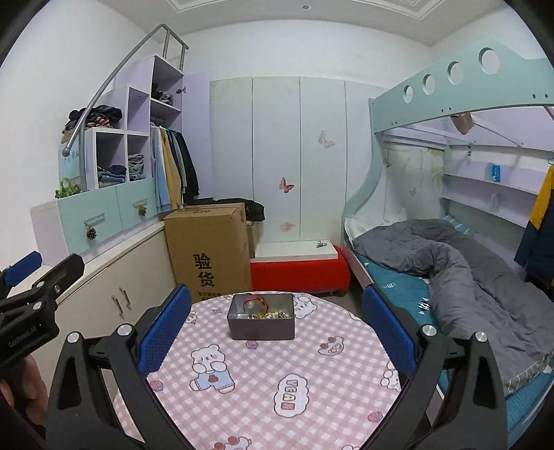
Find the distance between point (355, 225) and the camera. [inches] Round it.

Around 67 inches.

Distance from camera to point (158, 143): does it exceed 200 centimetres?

No.

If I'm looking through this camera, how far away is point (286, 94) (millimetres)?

It's roughly 1538 millimetres from the lens.

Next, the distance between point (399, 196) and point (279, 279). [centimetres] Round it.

That's roughly 132 centimetres.

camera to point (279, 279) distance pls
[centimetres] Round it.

I'd say 159 centimetres.

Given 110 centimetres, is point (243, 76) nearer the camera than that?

No.

